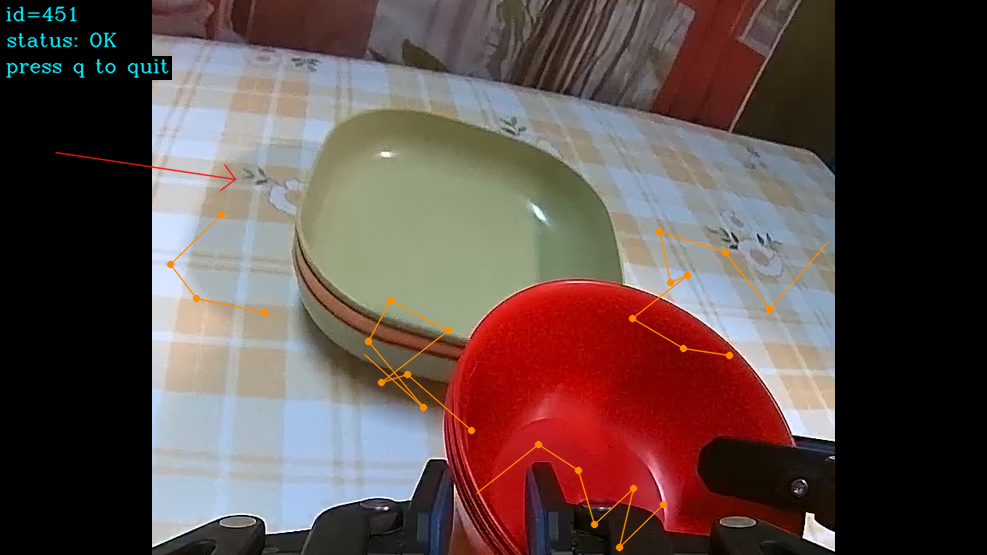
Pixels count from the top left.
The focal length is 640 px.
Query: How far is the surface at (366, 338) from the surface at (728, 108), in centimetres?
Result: About 50.3 cm.
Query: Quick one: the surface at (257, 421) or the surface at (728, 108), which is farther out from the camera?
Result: The surface at (728, 108).
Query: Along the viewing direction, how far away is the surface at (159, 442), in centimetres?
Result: About 19.0 cm.
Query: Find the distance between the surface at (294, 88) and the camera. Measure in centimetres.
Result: About 37.6 cm.
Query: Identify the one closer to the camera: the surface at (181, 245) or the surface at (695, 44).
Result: The surface at (181, 245).
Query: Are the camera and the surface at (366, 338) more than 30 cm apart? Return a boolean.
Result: False
